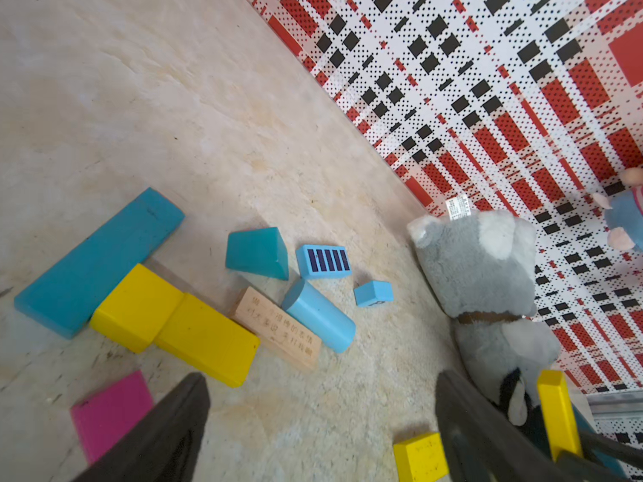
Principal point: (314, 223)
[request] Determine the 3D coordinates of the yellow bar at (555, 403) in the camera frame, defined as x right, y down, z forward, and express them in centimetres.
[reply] (17.5, 12.5, 21.2)
